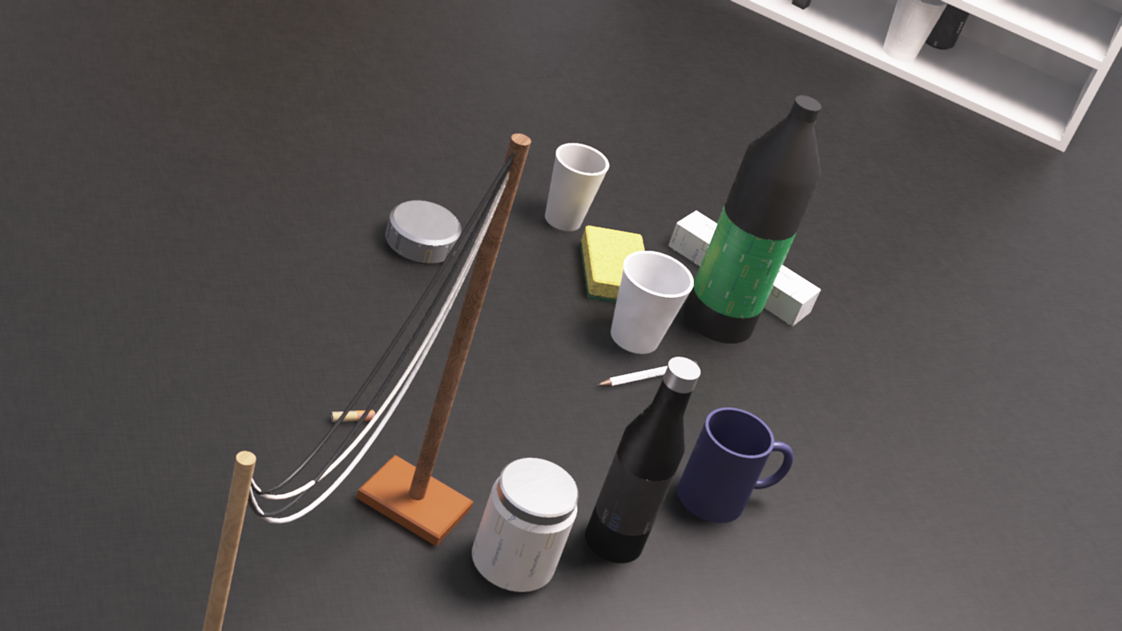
- Am I right that the cup @ x=648, y=299 is closer to the camera than the bottle @ x=643, y=469, or not?
= nope
- What's the depth of the battery @ x=352, y=415 in this frame in metres?
= 1.62
- Which of these is closer to the viewer: point x=95, y=93 or point x=361, y=489?
= point x=361, y=489
